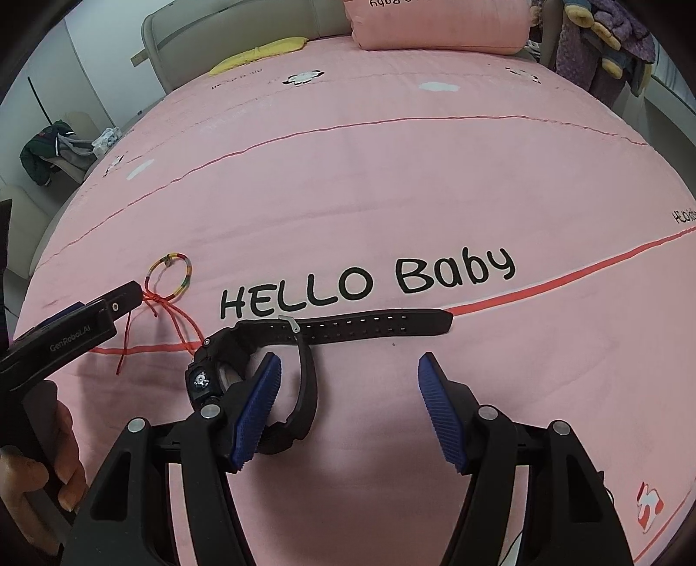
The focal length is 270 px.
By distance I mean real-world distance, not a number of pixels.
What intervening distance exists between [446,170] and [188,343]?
0.812 feet

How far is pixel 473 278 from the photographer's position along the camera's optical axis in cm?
15.3

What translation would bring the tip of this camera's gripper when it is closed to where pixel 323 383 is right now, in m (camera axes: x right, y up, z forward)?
(-0.015, -0.009, 0.005)

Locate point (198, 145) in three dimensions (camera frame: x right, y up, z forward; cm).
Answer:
(-24.6, 24.6, 33.1)

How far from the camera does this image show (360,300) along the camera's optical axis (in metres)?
0.155

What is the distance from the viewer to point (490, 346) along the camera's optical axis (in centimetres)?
13.1

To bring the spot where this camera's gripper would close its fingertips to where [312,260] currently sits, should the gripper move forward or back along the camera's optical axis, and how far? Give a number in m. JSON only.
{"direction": "forward", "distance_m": 0.045}

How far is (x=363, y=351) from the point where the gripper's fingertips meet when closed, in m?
0.015

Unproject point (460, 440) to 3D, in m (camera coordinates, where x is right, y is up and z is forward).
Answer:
(0.033, -0.042, 0.066)

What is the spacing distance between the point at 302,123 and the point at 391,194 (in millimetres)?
197

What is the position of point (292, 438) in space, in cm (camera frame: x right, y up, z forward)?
(-2.7, -6.5, 10.9)

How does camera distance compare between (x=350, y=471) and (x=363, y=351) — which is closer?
(x=350, y=471)

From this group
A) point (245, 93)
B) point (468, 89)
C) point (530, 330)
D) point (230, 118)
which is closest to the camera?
point (530, 330)

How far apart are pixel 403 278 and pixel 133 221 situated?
0.349 m

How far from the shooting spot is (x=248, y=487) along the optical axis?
4.27 inches

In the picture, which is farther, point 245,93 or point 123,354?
point 245,93

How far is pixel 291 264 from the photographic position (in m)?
0.175

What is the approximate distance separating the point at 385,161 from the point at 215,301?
186mm

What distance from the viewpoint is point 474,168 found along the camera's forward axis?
0.673ft

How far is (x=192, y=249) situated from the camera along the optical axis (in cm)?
20.1

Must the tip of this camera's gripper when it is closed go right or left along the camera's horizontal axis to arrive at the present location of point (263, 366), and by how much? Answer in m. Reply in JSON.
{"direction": "left", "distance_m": 0.037}

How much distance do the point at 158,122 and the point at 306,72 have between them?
1.714 feet

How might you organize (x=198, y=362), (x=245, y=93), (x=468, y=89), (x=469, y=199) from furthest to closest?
(x=245, y=93), (x=468, y=89), (x=469, y=199), (x=198, y=362)

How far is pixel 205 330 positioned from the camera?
0.159m

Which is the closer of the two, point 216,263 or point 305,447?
point 305,447

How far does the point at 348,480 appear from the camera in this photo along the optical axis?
108 mm

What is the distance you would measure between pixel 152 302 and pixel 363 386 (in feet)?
0.609
